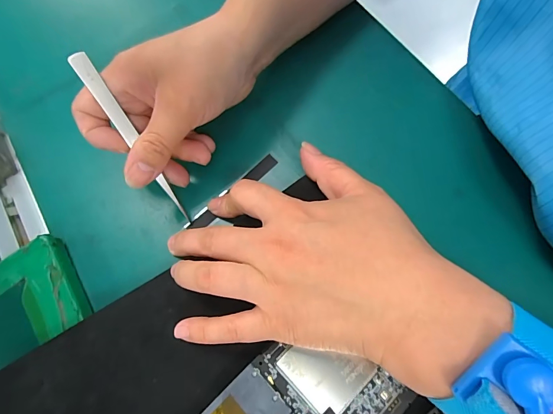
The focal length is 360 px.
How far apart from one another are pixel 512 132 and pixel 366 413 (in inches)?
6.75

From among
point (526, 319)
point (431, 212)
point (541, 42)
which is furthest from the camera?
point (431, 212)

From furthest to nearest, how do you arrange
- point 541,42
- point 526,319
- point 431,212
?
point 431,212, point 541,42, point 526,319

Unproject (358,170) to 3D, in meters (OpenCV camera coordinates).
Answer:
(0.058, -0.027, 0.260)

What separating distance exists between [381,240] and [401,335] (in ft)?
0.145

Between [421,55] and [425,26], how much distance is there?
0.081 meters

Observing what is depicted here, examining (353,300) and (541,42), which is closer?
(353,300)

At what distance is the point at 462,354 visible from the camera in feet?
0.482

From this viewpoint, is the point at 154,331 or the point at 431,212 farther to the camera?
the point at 431,212

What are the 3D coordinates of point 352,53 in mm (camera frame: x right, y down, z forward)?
(59, -120, 283)

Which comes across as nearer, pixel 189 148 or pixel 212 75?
pixel 212 75

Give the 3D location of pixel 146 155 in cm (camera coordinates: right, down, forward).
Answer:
(-7.9, -3.1, 21.4)

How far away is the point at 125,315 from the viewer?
0.714ft

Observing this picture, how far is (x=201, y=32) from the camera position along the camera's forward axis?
211 millimetres

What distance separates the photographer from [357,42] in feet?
0.929

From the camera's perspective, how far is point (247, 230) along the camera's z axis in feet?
0.675

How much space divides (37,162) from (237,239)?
20.4 cm

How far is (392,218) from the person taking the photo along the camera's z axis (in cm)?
19.0

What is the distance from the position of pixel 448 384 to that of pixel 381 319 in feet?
0.111

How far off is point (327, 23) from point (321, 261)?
7.76 inches

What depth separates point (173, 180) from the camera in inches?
9.42

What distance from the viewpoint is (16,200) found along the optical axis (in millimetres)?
274

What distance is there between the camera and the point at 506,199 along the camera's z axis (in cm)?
23.9
